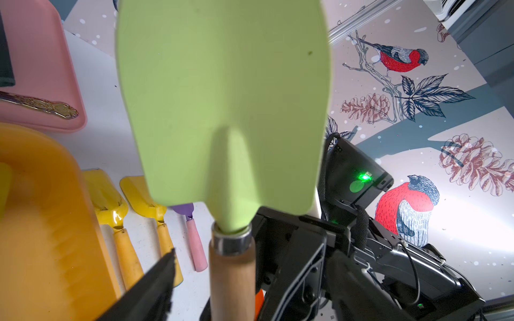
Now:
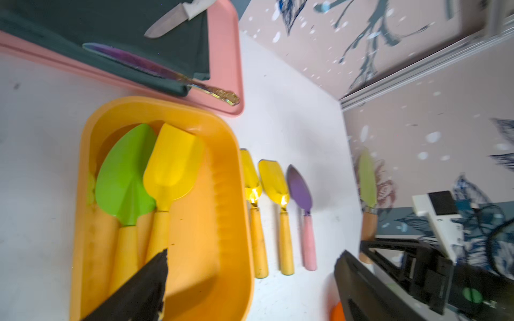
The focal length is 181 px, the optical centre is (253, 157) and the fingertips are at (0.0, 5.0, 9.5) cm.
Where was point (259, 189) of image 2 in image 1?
[122, 209]
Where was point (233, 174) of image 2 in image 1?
[74, 199]
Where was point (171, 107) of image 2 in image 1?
out of view
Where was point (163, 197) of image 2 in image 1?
out of view
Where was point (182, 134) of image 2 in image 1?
out of view
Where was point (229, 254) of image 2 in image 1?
[85, 297]
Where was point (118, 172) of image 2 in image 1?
out of view
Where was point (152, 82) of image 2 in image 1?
out of view
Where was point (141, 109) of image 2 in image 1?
out of view
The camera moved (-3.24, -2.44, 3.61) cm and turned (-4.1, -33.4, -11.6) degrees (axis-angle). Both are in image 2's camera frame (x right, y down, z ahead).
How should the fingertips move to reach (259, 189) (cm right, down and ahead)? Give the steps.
In image 1: (122, 209)
Lens distortion: small
Corrected for the turn = (122, 209) rotated by (4.1, 33.4, 11.6) degrees = (241, 174)
Shift in x = 241 - 259 = -18 px
Pixels from centre = 241 - 253 = -12 px
Depth = (focal length · move right - pixels from centre · move ahead) / shift = (181 · (-3.24) - (-12) · 3.61) / (-18) = (-586.44 - (-43.32)) / (-18) = -543.12 / (-18) = 30.2 cm
Right of the camera ≈ 0.9 cm
Down from the camera ≈ 5.1 cm
From the fingertips = (right, down, depth) - fingertips = (0.9, 5.1, 30.2) - (0.0, 5.0, 9.5) = (0.9, 0.1, 20.7) cm
If I closed now, would that point be between the fingertips? no
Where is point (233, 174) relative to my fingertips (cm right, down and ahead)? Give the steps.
In image 1: (74, 199)
Lens distortion: small
Corrected for the turn = (74, 199) rotated by (4.1, 33.4, 11.6) degrees = (215, 158)
Shift in x = 215 - 233 = -18 px
Pixels from centre = 215 - 253 = -38 px
Depth = (focal length · move right - pixels from centre · move ahead) / shift = (181 · (-3.24) - (-38) · 3.61) / (-18) = (-586.44 - (-137.18)) / (-18) = -449.26 / (-18) = 25.0 cm
Right of the camera ≈ -2.9 cm
Down from the camera ≈ 2.3 cm
From the fingertips = (right, down, depth) - fingertips = (-2.9, 2.3, 25.0) - (0.0, 5.0, 9.5) = (-2.9, -2.7, 15.5) cm
If I closed now, would that point be between the fingertips? no
